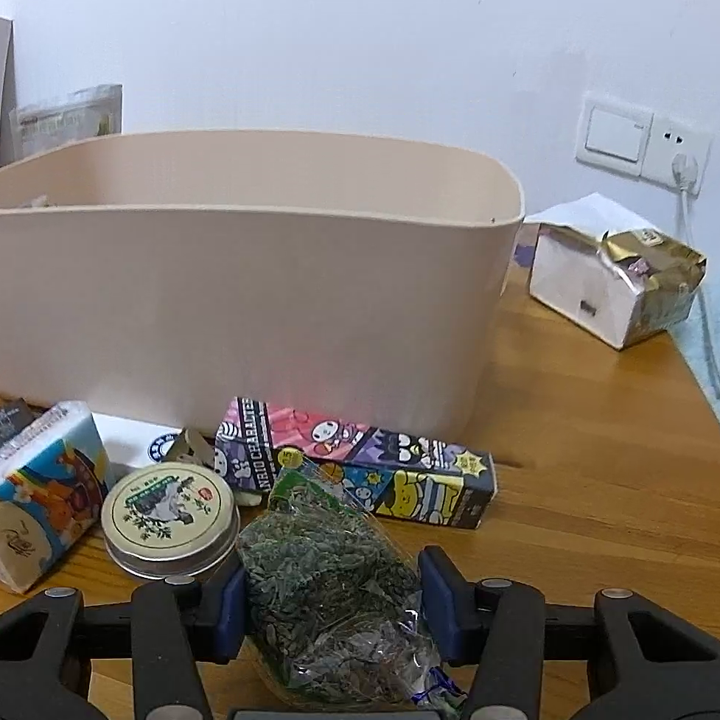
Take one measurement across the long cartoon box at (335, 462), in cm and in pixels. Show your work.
Actual size ≈ 11.3 cm
Edges: (216, 438), (494, 494)
Apparent size = sqrt((494 - 216)^2 + (494 - 438)^2) = 284 px
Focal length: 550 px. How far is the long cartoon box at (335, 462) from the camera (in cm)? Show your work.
Distance = focal length * actual size / apparent size = 550 * 11.3 / 284 = 21.9 cm
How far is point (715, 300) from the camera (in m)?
0.468
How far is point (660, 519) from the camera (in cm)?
23.5
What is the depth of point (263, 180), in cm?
35.6
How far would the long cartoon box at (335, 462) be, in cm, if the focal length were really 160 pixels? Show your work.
Distance = focal length * actual size / apparent size = 160 * 11.3 / 284 = 6.4 cm
